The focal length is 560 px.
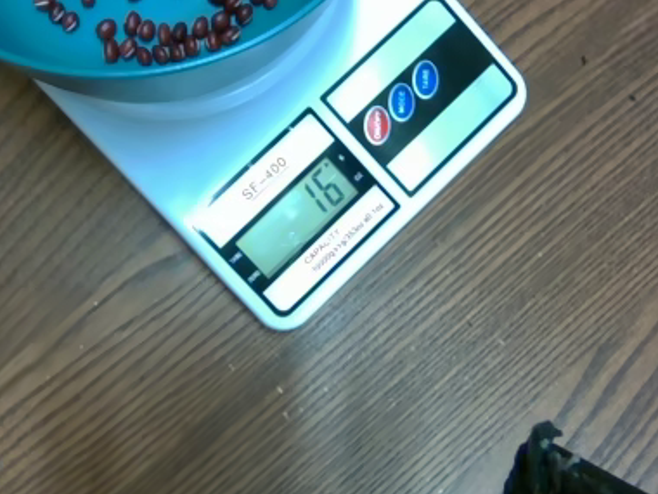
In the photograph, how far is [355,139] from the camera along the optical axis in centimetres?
23.5

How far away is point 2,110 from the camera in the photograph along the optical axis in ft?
0.769

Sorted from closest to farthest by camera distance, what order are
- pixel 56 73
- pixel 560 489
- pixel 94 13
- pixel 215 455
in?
pixel 560 489
pixel 56 73
pixel 94 13
pixel 215 455

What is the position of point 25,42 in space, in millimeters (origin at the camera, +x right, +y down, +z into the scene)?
(-108, -73, 190)

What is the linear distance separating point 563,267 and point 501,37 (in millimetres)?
108

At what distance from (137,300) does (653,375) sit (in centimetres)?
22.6

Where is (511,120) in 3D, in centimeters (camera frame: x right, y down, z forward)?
(7.6, -5.3, 25.1)

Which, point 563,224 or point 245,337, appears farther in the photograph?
point 563,224

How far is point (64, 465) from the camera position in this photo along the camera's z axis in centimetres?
21.9

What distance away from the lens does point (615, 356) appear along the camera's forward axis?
259 mm

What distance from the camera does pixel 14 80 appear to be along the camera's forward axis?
0.237 meters

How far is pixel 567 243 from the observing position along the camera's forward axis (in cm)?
26.2

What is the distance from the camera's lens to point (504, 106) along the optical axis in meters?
0.250

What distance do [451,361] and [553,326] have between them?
48 millimetres

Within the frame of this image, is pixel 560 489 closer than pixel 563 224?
Yes

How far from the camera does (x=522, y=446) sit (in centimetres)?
24.5

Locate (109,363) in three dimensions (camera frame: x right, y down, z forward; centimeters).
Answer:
(-9.3, 4.9, 22.7)

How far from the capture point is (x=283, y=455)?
0.233 meters

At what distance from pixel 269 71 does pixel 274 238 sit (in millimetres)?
66

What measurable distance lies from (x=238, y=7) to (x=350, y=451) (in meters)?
0.183

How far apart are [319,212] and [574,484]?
15.8 centimetres

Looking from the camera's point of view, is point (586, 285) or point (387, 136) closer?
point (387, 136)

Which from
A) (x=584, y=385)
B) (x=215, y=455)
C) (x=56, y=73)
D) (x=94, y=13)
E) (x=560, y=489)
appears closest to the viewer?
(x=560, y=489)
